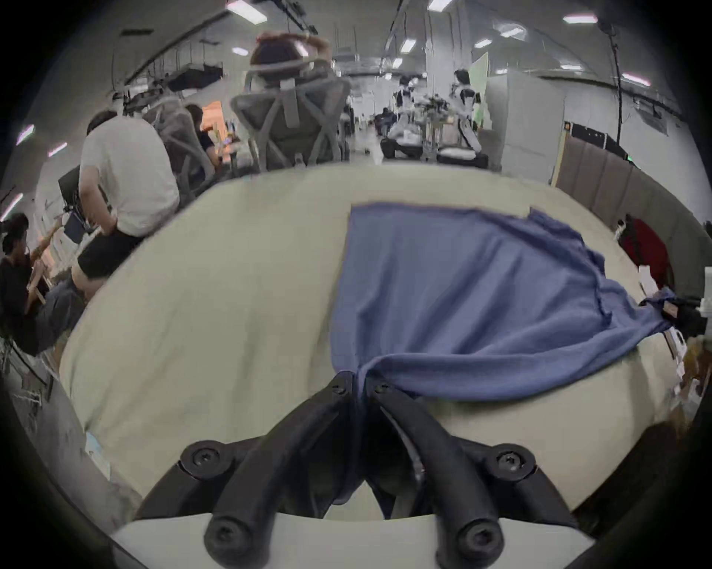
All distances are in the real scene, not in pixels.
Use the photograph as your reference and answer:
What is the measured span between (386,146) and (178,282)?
358.8 cm

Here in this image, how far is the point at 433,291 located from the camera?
22.8 centimetres

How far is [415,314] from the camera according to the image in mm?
210

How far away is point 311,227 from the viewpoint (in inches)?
16.57

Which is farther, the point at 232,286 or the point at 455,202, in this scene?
the point at 455,202

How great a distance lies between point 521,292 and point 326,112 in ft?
3.289

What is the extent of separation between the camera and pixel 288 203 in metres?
0.538

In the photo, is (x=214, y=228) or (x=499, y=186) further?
(x=499, y=186)

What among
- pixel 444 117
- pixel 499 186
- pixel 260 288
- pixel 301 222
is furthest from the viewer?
pixel 444 117

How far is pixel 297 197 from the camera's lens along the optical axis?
1.860ft

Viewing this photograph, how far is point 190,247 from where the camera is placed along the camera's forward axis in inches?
16.50

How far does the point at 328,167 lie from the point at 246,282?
751 millimetres

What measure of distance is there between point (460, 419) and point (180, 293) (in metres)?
0.447

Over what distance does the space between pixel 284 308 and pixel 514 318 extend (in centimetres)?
28.3

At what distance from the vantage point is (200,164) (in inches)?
37.44

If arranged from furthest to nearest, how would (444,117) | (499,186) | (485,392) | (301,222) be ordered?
1. (444,117)
2. (499,186)
3. (301,222)
4. (485,392)

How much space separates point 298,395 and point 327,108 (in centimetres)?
104.3

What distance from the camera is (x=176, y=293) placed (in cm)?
29.3

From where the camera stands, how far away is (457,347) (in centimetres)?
18.1

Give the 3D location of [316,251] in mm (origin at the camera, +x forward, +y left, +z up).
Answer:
(352, 67, 58)

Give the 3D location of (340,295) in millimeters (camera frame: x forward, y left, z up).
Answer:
(264, 20, -13)

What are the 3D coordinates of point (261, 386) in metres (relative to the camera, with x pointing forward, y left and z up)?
(0.184, 0.096, -0.103)

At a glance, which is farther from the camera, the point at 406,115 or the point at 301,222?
the point at 406,115
